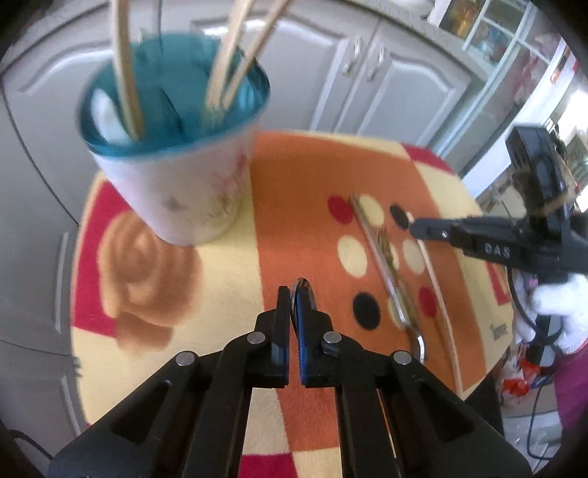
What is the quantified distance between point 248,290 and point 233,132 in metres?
0.118

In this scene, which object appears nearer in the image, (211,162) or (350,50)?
(211,162)

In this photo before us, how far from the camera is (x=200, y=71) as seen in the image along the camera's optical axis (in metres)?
0.129

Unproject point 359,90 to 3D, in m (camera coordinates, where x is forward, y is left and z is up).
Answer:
(0.470, -0.177, 0.385)

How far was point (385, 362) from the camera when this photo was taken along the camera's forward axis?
0.229 feet

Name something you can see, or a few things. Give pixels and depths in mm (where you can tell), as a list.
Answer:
- metal spoon (303, 283)
- white floral cup (183, 183): 103 mm

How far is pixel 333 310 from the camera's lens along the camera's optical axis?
0.587ft

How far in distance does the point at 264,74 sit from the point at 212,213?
0.101 metres

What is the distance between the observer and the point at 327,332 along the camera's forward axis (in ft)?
0.272

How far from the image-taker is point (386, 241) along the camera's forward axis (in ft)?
0.737

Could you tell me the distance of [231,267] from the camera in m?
0.178

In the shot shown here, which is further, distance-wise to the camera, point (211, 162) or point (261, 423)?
point (261, 423)

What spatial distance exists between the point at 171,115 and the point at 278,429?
252mm

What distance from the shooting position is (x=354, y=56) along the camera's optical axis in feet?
1.220

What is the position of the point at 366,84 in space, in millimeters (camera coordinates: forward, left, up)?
(454, -194, 397)

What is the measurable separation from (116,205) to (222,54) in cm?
17.3

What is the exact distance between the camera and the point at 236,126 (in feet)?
0.309

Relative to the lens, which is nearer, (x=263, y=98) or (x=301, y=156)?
(x=263, y=98)
